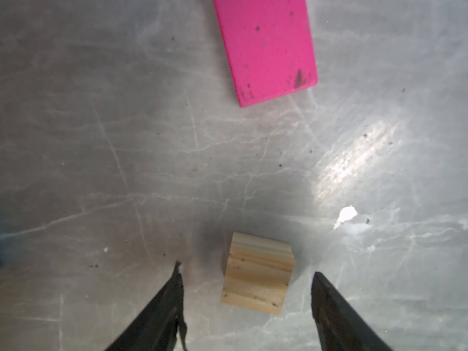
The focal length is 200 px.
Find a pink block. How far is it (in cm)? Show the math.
Pixel: (263, 27)
Endpoints: (227, 53), (310, 33)
Span in the image = sqrt((310 - 227)^2 + (53 - 33)^2) = 85 px
Physical span: about 2.9 cm
Depth = focal length * physical span / span in the image = 200 * 2.9 / 85 = 6.8 cm
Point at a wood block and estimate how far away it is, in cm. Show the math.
Pixel: (259, 267)
Endpoints: (226, 266), (289, 280)
Span in the image = sqrt((289 - 226)^2 + (280 - 266)^2) = 65 px
Physical span: about 3.0 cm
Depth = focal length * physical span / span in the image = 200 * 3.0 / 65 = 9.2 cm
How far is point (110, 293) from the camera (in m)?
0.116
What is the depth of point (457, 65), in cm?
7.8
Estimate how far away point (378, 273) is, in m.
0.105
